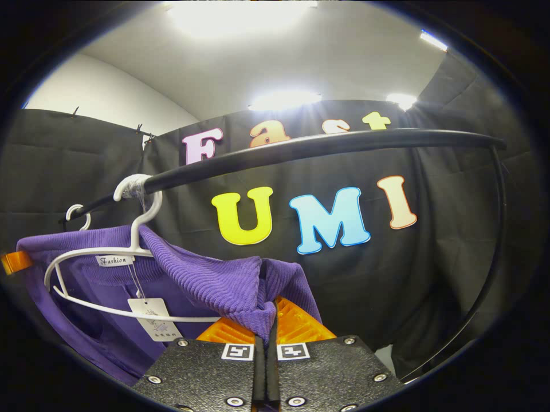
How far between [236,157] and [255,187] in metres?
0.773

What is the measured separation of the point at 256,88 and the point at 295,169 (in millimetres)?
2097

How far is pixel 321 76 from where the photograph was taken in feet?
6.107

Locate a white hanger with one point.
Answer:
(132, 252)

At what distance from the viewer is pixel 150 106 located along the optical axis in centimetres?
157.9

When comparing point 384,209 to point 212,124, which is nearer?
point 384,209

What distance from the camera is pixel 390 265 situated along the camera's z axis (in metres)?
0.754

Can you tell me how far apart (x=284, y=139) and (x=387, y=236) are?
78.2cm

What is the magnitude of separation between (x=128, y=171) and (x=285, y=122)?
3.711ft

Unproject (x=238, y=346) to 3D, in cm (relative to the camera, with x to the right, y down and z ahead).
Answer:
(-1.6, 7.3, 5.9)

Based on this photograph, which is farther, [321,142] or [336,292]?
[336,292]

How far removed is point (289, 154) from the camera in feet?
0.453

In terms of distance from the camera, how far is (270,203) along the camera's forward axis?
88.6 cm

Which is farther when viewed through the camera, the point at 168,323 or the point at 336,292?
the point at 336,292

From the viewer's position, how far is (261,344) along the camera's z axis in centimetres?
6.9

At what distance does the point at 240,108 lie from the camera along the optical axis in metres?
2.559

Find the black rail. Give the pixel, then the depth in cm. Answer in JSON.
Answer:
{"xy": [310, 146], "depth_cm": 13.6}

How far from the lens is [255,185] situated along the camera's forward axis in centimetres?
90.9

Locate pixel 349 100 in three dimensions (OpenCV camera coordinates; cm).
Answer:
(50.3, -79.7, 95.9)
